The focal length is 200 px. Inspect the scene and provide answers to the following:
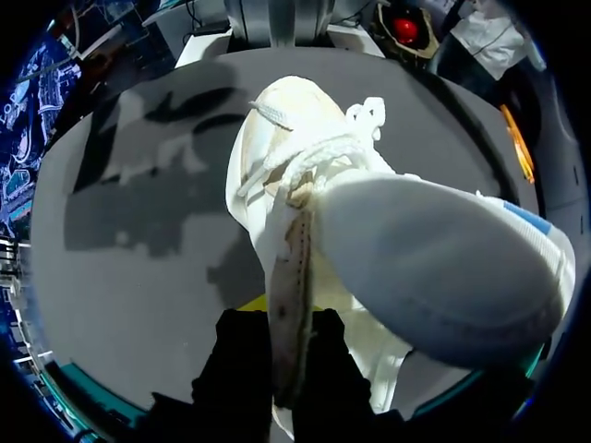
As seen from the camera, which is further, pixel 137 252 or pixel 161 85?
pixel 161 85

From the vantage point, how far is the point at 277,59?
21.9cm

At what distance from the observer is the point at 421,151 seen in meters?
0.201

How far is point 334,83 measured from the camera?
0.213 meters

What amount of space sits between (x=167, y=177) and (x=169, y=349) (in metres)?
0.207

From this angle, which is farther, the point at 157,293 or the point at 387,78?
the point at 387,78

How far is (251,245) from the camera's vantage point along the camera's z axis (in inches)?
7.22

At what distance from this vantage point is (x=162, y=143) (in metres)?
0.199

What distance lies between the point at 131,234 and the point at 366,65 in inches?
16.43

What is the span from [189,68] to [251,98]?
15.3 cm

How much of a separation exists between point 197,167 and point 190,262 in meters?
0.103

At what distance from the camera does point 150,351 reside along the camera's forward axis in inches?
6.37

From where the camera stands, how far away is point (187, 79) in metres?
0.215

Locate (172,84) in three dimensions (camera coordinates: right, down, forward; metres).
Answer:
(-0.185, -0.217, 0.215)

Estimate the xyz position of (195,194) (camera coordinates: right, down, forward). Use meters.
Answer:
(-0.098, -0.027, 0.190)

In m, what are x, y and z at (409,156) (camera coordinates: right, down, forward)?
(0.151, -0.079, 0.199)

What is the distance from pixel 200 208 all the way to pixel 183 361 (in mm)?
187

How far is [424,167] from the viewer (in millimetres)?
198

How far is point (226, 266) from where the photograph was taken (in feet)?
0.592

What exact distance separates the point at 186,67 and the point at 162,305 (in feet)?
1.171

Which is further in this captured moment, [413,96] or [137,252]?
[413,96]
